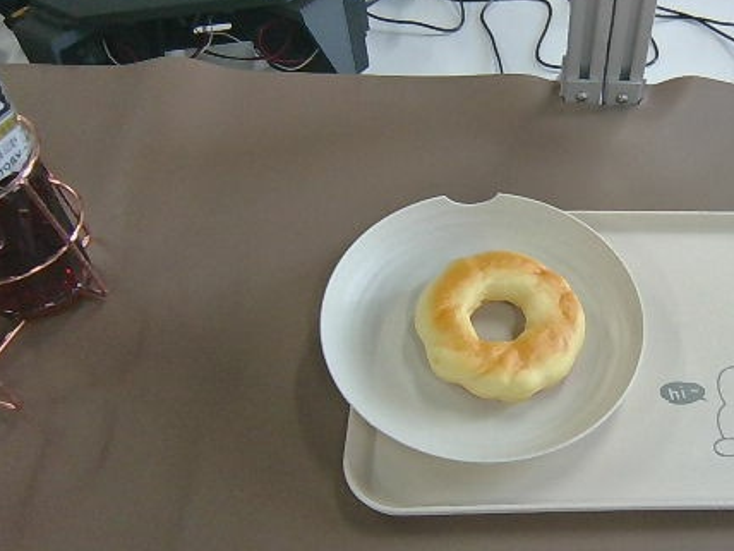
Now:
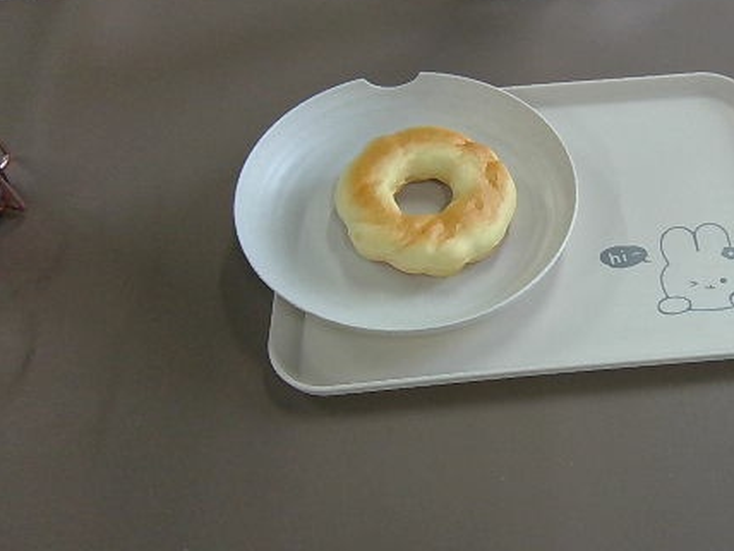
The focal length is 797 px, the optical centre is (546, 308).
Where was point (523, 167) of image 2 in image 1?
[591, 294]
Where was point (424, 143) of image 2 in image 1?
[502, 268]
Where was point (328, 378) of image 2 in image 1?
[398, 498]
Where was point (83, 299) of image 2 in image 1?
[161, 393]
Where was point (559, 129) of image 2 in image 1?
[627, 261]
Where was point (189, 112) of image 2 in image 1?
[268, 205]
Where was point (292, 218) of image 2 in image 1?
[369, 330]
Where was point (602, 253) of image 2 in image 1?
[662, 387]
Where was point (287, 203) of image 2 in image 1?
[365, 314]
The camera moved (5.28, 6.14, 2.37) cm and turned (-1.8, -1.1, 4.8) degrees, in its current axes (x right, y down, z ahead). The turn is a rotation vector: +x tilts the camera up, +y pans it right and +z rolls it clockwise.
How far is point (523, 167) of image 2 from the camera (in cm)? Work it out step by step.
In image 1: (591, 294)
Lens distortion: small
Corrected for the turn = (591, 294) rotated by (1.8, 1.1, -4.8) degrees = (604, 265)
Disparity in y = 265 - 167 = 98 px
Pixels from centre = 265 - 308 = -43 px
Depth = (focal length * move down - pixels from centre * move ahead) / disparity = (797 * 6.14 - (-43) * 2.37) / 98 = (4893.58 - (-101.91)) / 98 = 4995.49 / 98 = 51.0 cm
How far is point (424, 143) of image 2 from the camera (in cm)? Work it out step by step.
In image 1: (502, 268)
Lens distortion: small
Corrected for the turn = (502, 268) rotated by (1.8, 1.1, -4.8) degrees = (513, 246)
Disparity in y = 246 - 143 = 103 px
Pixels from centre = 246 - 308 = -62 px
Depth = (focal length * move down - pixels from centre * move ahead) / disparity = (797 * 6.14 - (-62) * 2.37) / 103 = (4893.58 - (-146.94)) / 103 = 5040.52 / 103 = 48.9 cm
